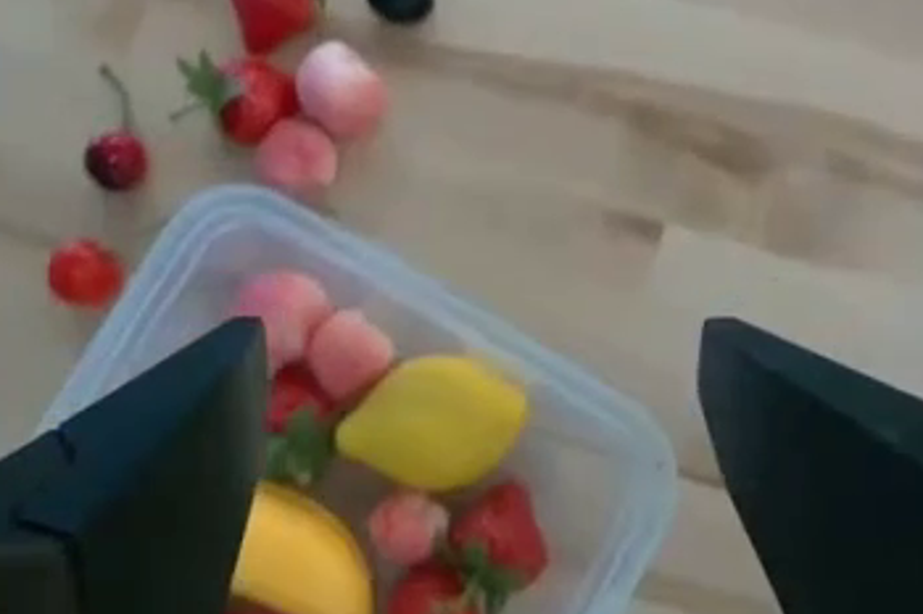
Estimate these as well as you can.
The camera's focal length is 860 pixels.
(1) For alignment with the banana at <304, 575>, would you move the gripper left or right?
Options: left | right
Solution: left
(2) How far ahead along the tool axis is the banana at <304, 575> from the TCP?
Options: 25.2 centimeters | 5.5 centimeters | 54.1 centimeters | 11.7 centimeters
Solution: 11.7 centimeters
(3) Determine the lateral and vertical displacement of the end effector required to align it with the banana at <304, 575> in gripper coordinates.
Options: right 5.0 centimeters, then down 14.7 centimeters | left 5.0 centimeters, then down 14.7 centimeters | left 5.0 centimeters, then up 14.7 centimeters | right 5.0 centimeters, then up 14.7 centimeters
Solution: left 5.0 centimeters, then down 14.7 centimeters
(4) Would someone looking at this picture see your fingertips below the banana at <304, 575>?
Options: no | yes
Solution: no
